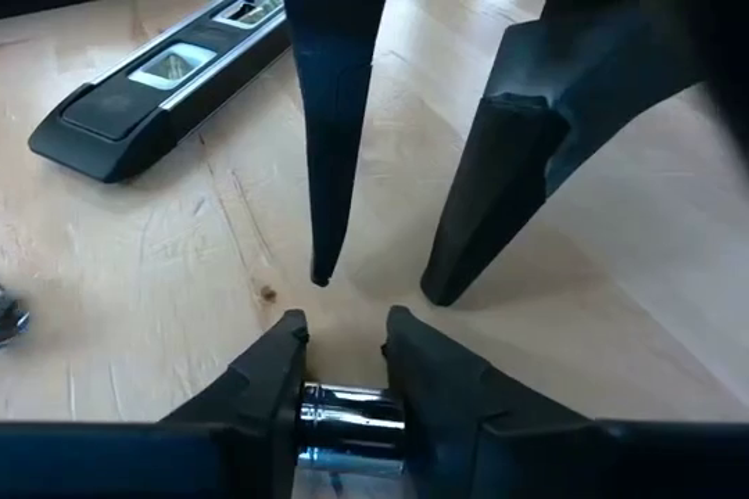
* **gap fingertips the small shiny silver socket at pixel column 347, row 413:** 3 centimetres.
